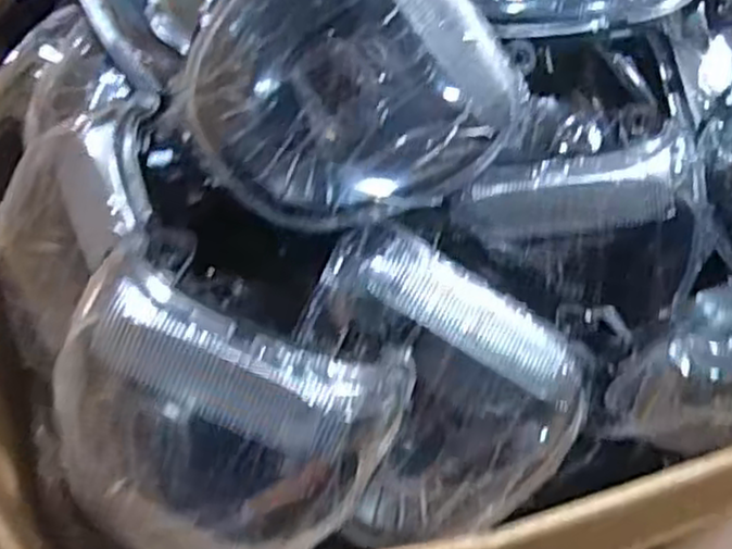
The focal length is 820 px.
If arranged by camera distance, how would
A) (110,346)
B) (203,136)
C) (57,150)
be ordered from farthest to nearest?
1. (57,150)
2. (203,136)
3. (110,346)

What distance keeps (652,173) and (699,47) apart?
94mm

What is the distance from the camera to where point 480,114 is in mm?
334

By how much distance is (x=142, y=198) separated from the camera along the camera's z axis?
0.358 metres

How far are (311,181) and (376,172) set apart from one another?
0.028 metres

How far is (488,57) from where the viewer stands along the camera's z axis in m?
0.329

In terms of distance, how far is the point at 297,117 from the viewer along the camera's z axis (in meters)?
0.338

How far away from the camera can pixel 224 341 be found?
0.984 ft

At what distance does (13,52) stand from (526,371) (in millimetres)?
352

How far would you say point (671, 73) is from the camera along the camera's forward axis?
0.411 metres

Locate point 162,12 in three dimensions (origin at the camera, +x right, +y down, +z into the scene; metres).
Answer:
(-0.090, -0.116, 0.361)

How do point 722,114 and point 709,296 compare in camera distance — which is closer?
point 709,296

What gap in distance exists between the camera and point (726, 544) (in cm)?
80.9

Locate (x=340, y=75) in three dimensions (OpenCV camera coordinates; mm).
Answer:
(-10, -81, 329)

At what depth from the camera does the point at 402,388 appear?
325 mm

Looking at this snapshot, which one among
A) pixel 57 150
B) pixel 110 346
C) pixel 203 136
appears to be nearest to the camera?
pixel 110 346

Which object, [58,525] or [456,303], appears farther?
[58,525]

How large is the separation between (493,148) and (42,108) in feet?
0.796

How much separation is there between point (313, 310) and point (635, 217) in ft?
0.484

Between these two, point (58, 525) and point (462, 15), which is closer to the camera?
point (462, 15)

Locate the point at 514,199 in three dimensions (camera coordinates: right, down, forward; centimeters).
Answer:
(6.6, -3.3, 36.1)

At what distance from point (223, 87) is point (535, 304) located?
169mm

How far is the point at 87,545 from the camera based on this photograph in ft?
1.358
